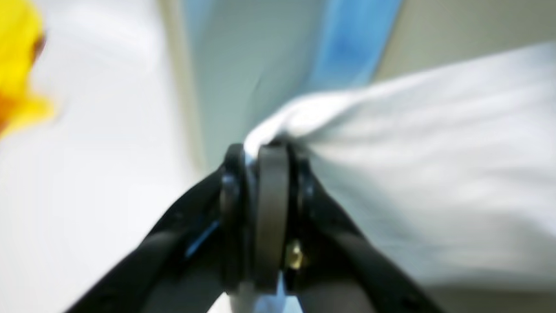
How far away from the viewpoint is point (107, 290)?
2.35 inches

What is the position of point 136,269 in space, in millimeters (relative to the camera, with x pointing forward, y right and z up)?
(65, -27, -22)

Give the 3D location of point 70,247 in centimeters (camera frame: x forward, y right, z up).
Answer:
(31.7, -19.5, -8.5)

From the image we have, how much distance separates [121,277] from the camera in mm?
63

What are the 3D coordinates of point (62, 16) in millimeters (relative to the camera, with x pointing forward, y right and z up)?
(461, -281, 181)

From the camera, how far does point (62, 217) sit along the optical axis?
0.337 metres

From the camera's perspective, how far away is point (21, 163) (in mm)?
376

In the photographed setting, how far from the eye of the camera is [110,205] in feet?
1.150

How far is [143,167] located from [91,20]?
0.222 m

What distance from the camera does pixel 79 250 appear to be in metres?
0.315

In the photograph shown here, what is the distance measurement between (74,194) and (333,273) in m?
0.359

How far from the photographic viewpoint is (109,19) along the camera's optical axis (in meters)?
0.461

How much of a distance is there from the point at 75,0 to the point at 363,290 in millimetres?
540

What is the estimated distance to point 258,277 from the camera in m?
0.093

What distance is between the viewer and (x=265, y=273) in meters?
0.092
